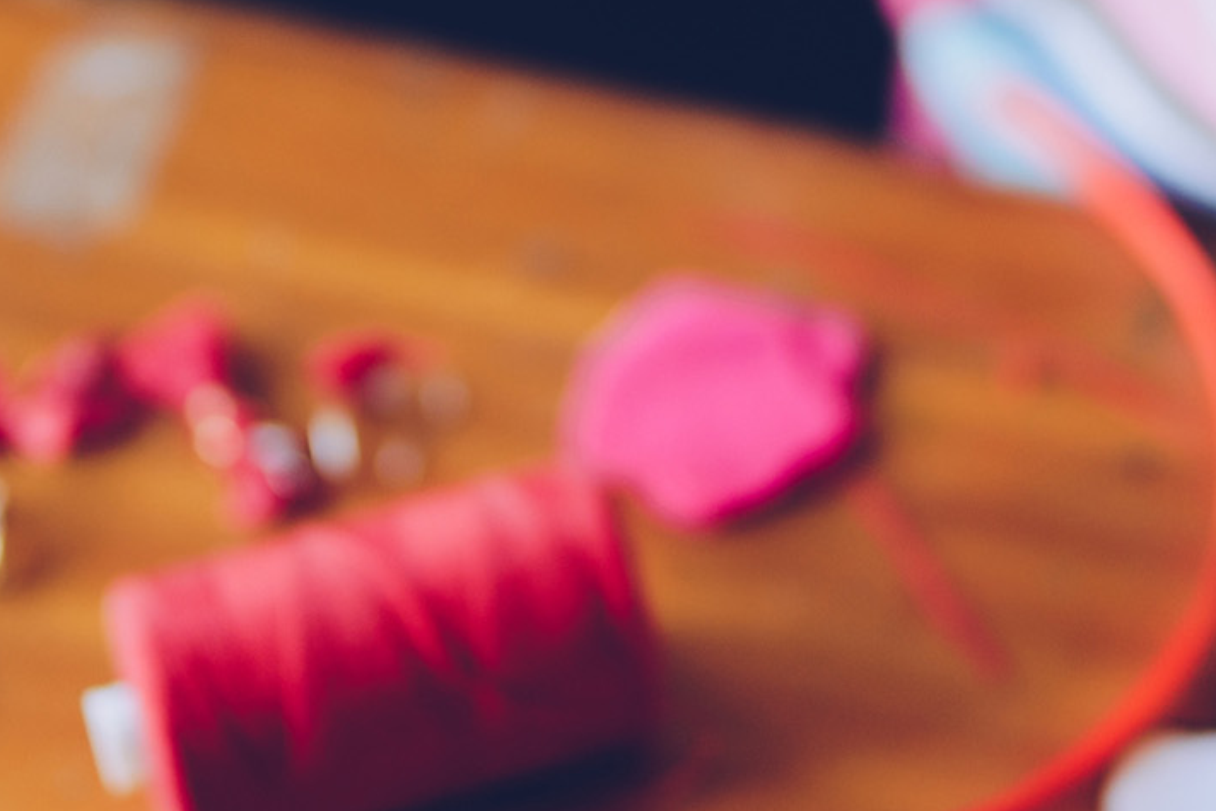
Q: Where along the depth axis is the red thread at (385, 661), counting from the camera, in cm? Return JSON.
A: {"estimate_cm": 28.7}
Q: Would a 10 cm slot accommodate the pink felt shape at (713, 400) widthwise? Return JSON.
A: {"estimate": true}
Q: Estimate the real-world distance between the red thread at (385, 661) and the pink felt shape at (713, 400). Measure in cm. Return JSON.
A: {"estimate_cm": 6.4}
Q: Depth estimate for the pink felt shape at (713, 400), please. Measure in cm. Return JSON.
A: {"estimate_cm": 32.4}
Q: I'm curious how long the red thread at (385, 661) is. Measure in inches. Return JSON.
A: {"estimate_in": 2.5}
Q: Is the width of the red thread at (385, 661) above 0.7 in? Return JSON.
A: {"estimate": true}
